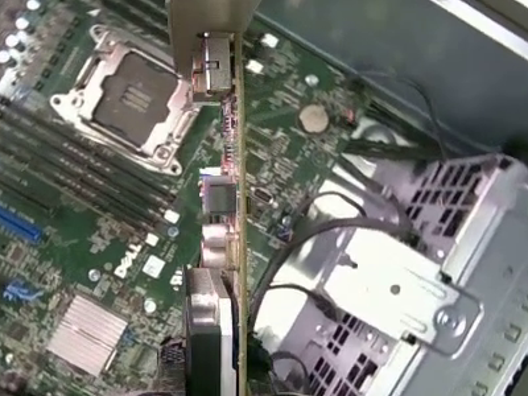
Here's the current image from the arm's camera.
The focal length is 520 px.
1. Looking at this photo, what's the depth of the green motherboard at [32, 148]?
35.8 cm
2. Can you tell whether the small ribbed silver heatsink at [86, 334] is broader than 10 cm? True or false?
false
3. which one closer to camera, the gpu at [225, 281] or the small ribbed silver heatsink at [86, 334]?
the gpu
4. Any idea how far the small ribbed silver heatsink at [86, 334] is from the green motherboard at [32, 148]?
13.3 cm
